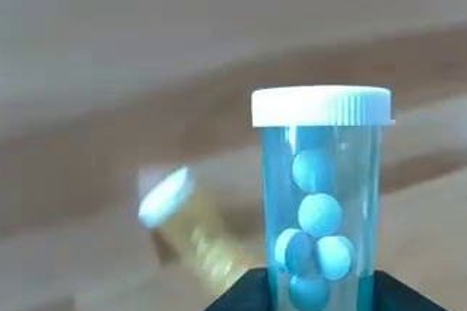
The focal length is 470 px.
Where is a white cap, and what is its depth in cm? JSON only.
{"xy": [315, 105], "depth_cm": 8.5}
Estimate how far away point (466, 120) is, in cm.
28.9
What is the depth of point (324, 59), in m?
0.251
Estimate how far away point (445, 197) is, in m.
0.282
